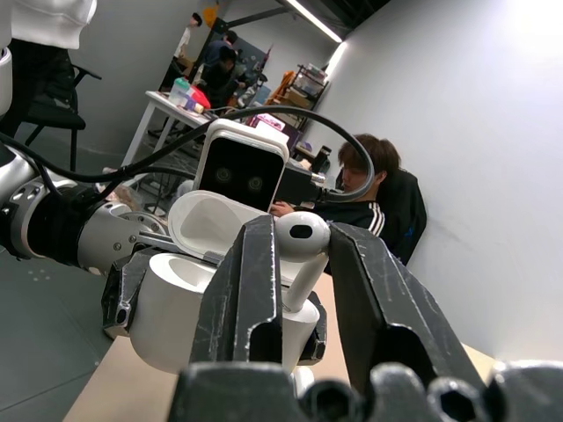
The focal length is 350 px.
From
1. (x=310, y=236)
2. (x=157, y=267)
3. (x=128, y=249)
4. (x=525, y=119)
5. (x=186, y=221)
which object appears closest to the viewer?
(x=310, y=236)

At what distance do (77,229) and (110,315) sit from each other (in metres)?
0.164

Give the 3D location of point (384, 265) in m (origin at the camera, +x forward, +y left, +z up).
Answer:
(0.071, -0.022, -0.011)

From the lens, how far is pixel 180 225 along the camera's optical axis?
0.543ft

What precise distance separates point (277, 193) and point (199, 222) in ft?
0.170

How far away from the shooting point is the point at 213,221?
168mm

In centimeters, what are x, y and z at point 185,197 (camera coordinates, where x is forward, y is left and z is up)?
(17.0, 4.5, 0.6)

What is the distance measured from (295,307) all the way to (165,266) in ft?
0.161

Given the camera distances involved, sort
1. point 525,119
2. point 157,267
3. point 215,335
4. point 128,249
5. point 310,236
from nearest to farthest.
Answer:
point 215,335 → point 310,236 → point 157,267 → point 128,249 → point 525,119

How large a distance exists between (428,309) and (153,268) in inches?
3.53

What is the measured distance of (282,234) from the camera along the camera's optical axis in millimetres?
97

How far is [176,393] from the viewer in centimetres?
4.5

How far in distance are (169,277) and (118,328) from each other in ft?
0.077

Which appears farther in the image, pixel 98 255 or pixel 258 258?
pixel 98 255

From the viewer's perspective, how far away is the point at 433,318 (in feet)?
0.202

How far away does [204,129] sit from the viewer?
209 millimetres

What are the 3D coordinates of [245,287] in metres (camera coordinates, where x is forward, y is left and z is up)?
(0.064, 0.006, -0.014)

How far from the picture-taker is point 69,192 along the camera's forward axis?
25.6cm

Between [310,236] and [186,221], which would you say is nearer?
[310,236]

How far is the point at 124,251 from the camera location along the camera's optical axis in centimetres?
24.6

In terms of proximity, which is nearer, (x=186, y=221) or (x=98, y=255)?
(x=186, y=221)

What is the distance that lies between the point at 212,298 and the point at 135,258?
9.0 cm

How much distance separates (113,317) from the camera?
11.2cm
